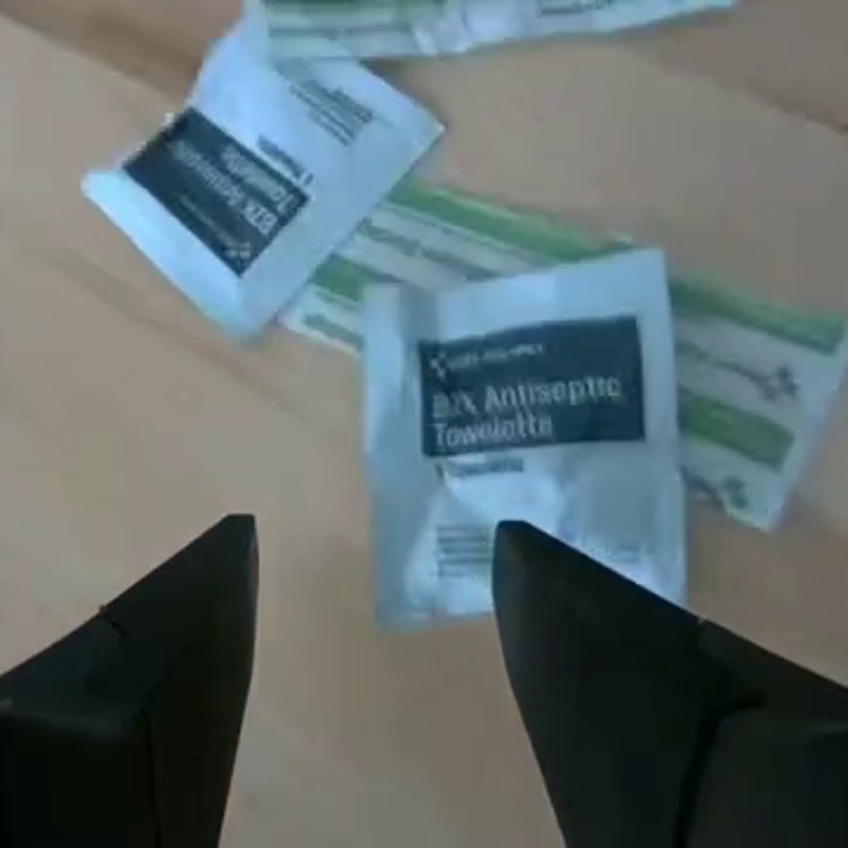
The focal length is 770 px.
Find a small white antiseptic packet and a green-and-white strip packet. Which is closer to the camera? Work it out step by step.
Small white antiseptic packet: pixel (265, 168), depth: about 15.0 cm
Green-and-white strip packet: pixel (764, 352), depth: about 12.0 cm
Comparison: 12.0 < 15.0
Closer: green-and-white strip packet
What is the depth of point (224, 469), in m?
0.142
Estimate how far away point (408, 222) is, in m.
0.141
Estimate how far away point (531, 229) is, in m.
0.135
